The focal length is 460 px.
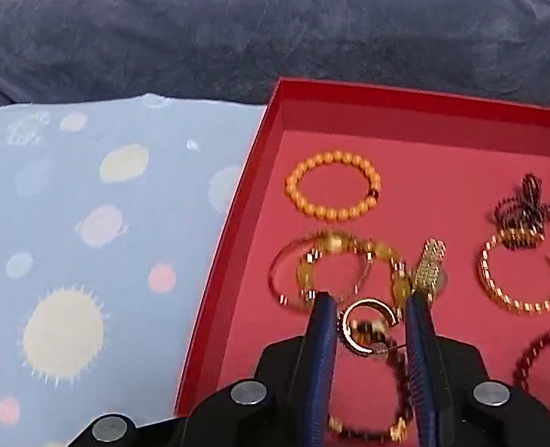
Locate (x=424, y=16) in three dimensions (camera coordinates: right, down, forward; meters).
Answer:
(0.248, -0.356, 0.710)

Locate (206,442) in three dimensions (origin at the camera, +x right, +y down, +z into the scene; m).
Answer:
(-0.013, 0.037, 0.073)

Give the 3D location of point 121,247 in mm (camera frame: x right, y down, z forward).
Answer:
(-105, 18, 305)

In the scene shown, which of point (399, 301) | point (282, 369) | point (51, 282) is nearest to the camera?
point (282, 369)

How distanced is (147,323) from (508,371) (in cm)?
21.0

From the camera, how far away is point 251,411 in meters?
0.081

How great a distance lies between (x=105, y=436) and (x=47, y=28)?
0.874m

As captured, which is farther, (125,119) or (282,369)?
(125,119)

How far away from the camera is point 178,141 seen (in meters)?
0.368

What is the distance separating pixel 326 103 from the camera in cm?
33.4

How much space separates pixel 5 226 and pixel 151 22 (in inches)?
21.10

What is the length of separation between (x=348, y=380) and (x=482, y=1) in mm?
735

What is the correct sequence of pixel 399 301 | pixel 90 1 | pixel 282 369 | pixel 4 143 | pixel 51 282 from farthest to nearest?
pixel 90 1, pixel 4 143, pixel 51 282, pixel 399 301, pixel 282 369

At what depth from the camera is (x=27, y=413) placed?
233 mm

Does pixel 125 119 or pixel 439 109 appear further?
pixel 125 119

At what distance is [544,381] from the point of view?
216 millimetres

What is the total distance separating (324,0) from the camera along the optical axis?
710mm

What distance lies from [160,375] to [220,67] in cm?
64.3

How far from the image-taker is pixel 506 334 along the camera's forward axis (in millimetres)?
240

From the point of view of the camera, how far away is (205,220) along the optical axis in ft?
1.030

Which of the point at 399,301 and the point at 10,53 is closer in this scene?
the point at 399,301

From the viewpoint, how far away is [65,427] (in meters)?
0.227

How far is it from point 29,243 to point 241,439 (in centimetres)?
29.7
